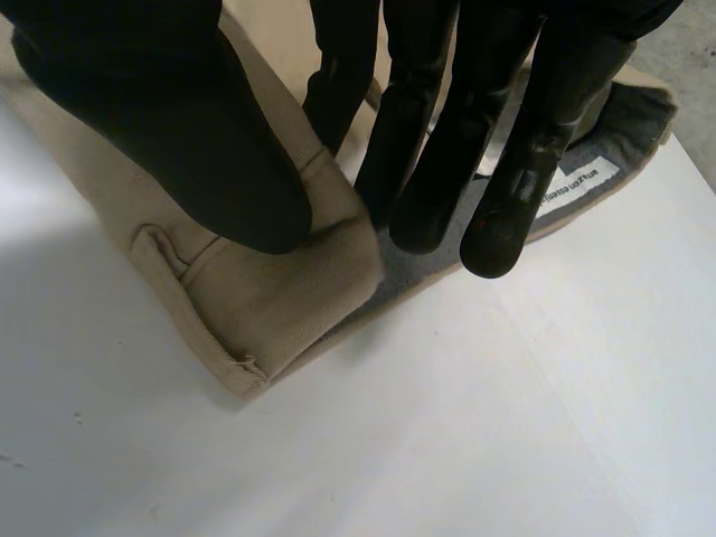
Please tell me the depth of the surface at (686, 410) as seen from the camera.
Close to 29.5 centimeters.
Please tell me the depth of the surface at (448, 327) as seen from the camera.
Close to 20.3 centimeters.
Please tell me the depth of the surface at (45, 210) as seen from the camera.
Close to 13.1 centimeters.
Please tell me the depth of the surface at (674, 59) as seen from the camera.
Close to 57.0 centimeters.
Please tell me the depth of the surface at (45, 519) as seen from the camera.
Close to 10.5 centimeters.
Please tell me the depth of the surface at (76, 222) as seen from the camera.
Close to 13.5 centimeters.
